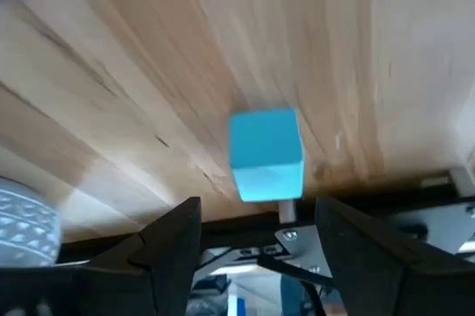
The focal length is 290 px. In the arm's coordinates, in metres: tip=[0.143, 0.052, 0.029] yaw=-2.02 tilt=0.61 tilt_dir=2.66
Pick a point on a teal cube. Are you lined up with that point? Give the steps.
Teal cube: pixel (265, 155)
Going straight down, the gripper lands at: (262, 181)
Error right in the picture ≈ 0.001 m
Error up in the picture ≈ 0.009 m
Picture right, in the arm's axes = (cos(yaw), sin(yaw)) = (cos(-2.02), sin(-2.02)) = (-0.434, -0.901)
Picture up, in the arm's axes = (-sin(yaw), cos(yaw)) = (0.901, -0.434)
Move = error right × picture right + error up × picture up = 0.001 × (-0.434, -0.901) + 0.009 × (0.901, -0.434) = (0.008, -0.005) m
New position = tip + move = (0.143, 0.052) + (0.008, -0.005) = (0.151, 0.047) m
Distance to move = √(0.008² + (-0.005)²) = 0.009 m
Lined up (within 0.02 m)? 0.009 < 0.02, so yes
